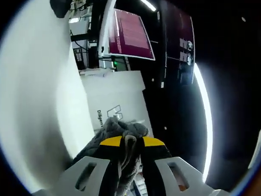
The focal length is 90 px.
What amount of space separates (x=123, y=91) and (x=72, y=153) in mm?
2659

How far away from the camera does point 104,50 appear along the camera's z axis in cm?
26.3

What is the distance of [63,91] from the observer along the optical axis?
20.0cm

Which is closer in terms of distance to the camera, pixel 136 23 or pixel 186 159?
pixel 136 23

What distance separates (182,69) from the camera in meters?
0.480

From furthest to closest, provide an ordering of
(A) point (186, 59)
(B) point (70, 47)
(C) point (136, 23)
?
(A) point (186, 59)
(C) point (136, 23)
(B) point (70, 47)

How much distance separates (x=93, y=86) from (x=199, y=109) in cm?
293.9

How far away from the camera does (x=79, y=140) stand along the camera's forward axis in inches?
10.06

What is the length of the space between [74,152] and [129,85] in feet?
9.097

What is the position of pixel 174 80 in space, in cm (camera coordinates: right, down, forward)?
(26.3, -10.2, 48.1)

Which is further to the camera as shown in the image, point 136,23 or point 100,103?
point 100,103

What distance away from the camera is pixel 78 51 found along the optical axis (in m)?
1.625

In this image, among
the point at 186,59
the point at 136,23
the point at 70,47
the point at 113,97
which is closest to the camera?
the point at 70,47

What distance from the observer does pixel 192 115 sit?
6.038ft

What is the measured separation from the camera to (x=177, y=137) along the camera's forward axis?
2277 mm

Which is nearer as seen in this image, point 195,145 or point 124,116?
point 195,145

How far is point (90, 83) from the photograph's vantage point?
2.429m

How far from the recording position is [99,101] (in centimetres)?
266.7

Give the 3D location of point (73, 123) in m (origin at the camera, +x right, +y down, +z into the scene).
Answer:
(-0.189, 0.084, 0.243)

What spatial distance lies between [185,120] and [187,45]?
2.171 meters

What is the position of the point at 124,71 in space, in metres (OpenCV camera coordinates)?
(-0.192, -0.869, 2.910)

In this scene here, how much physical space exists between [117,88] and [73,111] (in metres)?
2.476

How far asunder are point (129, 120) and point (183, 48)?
273.4cm
